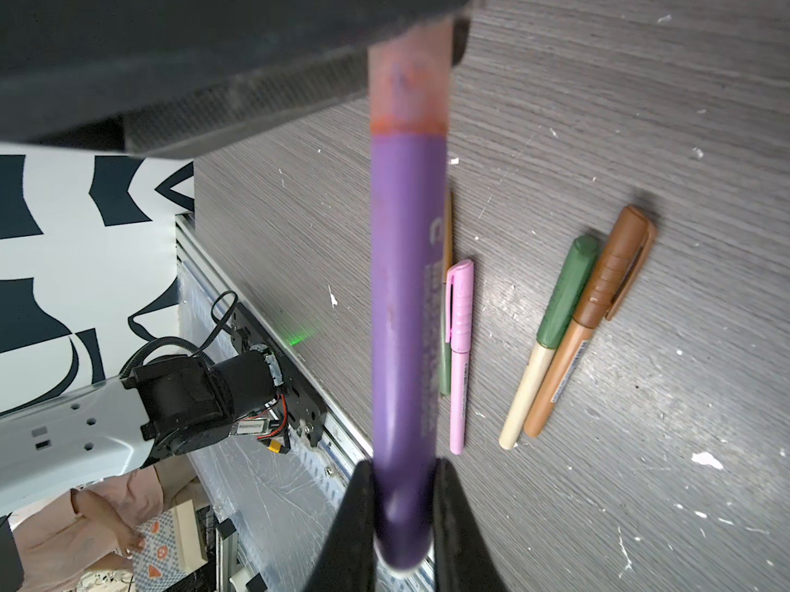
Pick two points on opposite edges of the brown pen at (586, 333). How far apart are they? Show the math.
Actual span ≈ 12.9 cm
Edges: (543, 428), (643, 213)
Span in pixels = √((643 − 543)² + (428 − 213)²) = 237 px
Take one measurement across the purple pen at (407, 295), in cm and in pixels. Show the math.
Actual span ≈ 1.4 cm
Edges: (371, 294), (443, 296)
Span in pixels = √((443 − 371)² + (296 − 294)²) = 72 px
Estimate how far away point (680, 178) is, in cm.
15.9
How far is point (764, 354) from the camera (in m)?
0.15
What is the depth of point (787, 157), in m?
0.14
